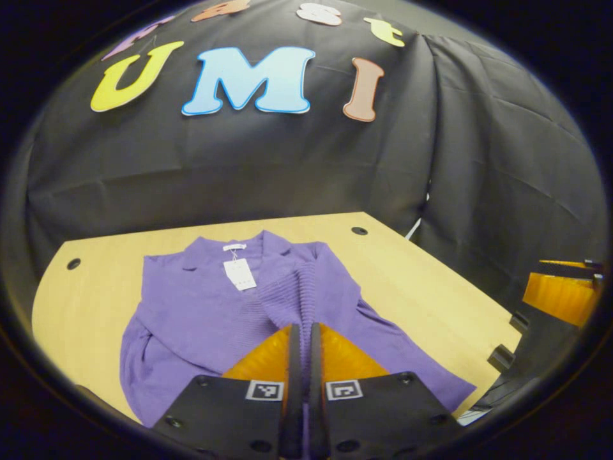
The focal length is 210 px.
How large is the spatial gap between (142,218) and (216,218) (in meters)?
0.256

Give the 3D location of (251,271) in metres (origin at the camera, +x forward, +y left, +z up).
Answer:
(0.379, 0.107, -0.091)

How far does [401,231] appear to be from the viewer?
90.3cm

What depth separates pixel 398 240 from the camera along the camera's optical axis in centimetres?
57.7

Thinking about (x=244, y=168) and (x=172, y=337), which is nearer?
(x=172, y=337)

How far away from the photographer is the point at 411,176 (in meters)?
0.734

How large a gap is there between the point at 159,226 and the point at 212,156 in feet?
0.974

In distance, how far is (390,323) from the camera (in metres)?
0.268

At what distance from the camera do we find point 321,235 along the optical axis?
564 millimetres

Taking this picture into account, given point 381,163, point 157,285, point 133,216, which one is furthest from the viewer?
point 381,163

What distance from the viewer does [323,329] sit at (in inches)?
4.77

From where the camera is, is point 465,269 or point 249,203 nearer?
point 249,203

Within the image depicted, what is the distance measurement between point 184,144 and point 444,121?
0.939 meters

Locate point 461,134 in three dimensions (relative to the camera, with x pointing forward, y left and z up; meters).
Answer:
(0.583, -0.656, 0.462)

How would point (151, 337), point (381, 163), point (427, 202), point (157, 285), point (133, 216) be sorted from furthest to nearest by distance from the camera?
point (427, 202)
point (381, 163)
point (133, 216)
point (157, 285)
point (151, 337)

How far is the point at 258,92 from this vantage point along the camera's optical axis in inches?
17.03

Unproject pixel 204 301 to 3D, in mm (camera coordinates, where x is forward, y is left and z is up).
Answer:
(287, 168, -134)

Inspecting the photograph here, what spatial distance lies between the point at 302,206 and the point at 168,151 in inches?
18.36

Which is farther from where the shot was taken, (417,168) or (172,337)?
(417,168)

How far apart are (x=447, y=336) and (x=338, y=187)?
0.586 meters

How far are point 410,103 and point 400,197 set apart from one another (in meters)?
0.450

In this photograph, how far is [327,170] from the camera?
24.70 inches

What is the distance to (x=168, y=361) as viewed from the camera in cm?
16.8
